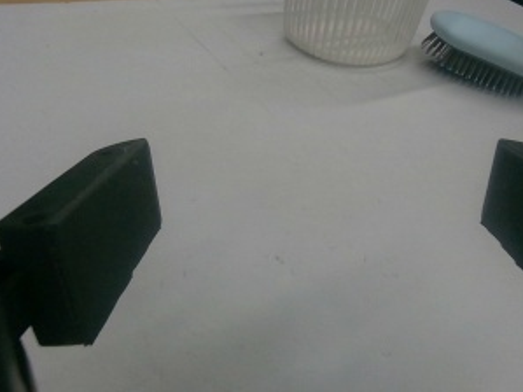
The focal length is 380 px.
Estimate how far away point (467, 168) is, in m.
0.258
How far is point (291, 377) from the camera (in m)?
0.141
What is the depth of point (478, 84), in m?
0.359
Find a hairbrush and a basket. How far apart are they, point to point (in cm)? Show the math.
Hairbrush: at (490, 46), depth ≈ 33.4 cm
Basket: at (355, 16), depth ≈ 30.1 cm
Difference in the image plane ≈ 12.4 cm
Depth difference = 33.4 - 30.1 = 3.3 cm
Total distance = sqrt(difference in the image plane^2 + depth difference^2) = sqrt(12.4^2 + 3.3^2) = 12.8 cm
